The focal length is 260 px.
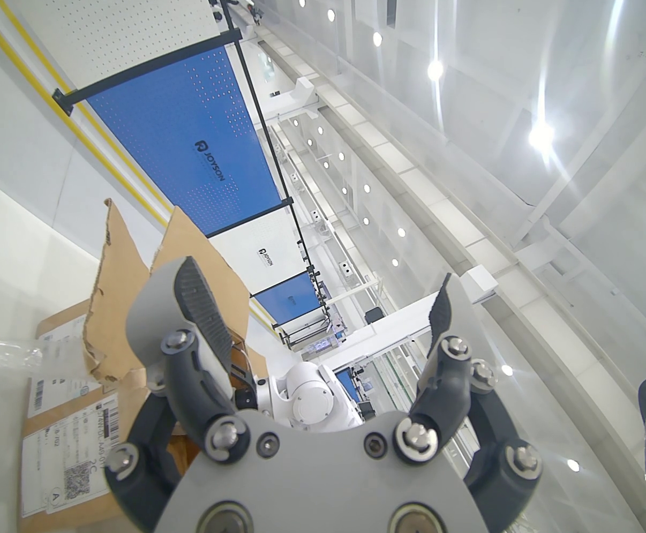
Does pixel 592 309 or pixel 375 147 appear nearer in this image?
pixel 592 309

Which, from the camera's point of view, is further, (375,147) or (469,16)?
(375,147)

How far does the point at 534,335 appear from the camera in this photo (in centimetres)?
639.1

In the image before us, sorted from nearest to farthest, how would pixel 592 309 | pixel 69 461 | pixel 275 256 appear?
1. pixel 69 461
2. pixel 275 256
3. pixel 592 309

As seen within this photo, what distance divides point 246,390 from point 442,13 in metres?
8.786

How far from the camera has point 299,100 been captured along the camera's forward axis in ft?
33.261

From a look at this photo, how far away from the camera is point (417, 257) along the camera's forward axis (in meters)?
9.139

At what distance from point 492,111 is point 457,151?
150.9 cm

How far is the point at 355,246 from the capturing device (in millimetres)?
10320

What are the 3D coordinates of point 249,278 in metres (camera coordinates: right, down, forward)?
(-1.024, 0.172, 3.569)

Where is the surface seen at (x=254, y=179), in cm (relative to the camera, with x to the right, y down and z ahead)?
(-64.9, -82.2, 240.0)

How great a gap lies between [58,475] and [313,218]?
32.490 ft

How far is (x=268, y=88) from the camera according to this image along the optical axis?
10603 mm

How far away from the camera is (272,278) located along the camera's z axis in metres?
3.742

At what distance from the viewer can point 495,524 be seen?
7.1 centimetres

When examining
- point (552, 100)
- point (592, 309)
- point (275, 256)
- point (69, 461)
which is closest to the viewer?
point (69, 461)

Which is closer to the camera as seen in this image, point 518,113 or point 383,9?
point 518,113

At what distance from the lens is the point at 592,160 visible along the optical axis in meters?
4.547

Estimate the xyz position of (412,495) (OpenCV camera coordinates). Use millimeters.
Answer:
(25, 65, 70)

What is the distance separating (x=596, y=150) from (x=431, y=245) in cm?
474.7

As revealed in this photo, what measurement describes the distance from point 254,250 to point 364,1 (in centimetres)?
944.9

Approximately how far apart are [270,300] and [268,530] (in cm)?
428.2

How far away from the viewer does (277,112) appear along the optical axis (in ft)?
32.973
